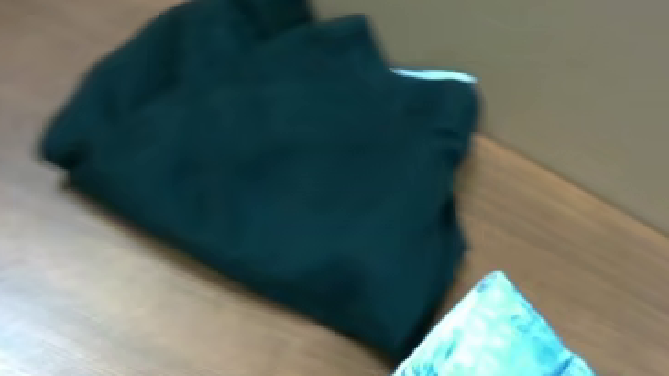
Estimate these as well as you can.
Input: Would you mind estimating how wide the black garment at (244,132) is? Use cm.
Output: 28.8 centimetres
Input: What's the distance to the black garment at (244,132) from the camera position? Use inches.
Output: 16.7 inches
